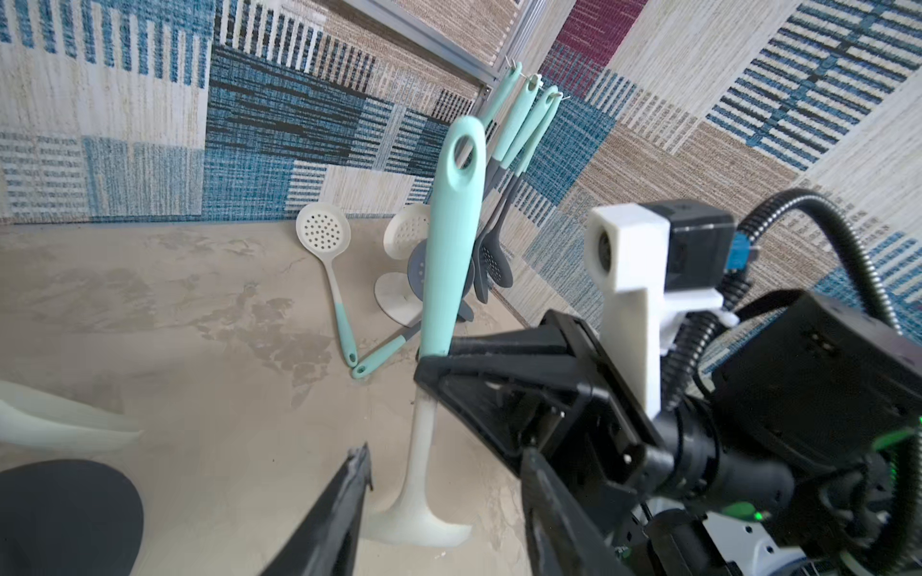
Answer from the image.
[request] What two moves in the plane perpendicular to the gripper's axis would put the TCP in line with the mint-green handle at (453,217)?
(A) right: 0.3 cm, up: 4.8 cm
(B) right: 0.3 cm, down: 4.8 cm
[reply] (A)
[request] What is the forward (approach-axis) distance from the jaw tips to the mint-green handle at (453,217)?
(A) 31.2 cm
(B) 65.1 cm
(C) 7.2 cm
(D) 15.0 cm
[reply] (C)
